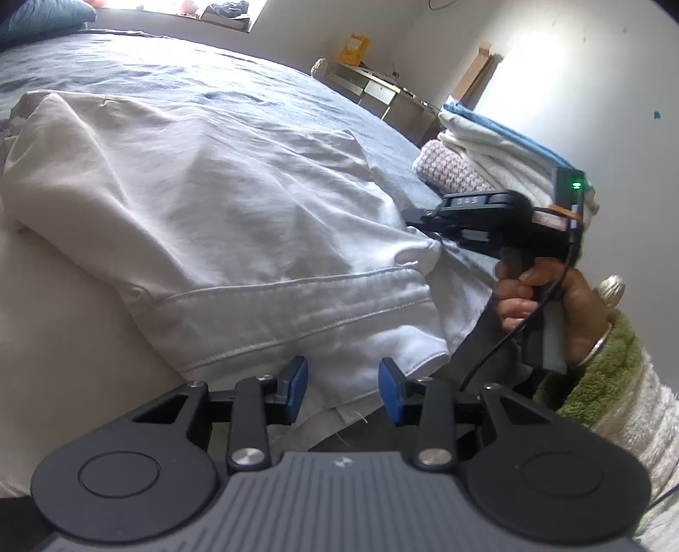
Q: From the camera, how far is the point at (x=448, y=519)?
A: 0.042 meters from the camera.
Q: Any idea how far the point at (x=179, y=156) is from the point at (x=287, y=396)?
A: Close to 0.178 meters.
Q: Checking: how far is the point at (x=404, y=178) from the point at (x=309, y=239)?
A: It's about 0.363 meters.
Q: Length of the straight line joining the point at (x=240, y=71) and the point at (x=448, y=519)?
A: Close to 0.959 meters.
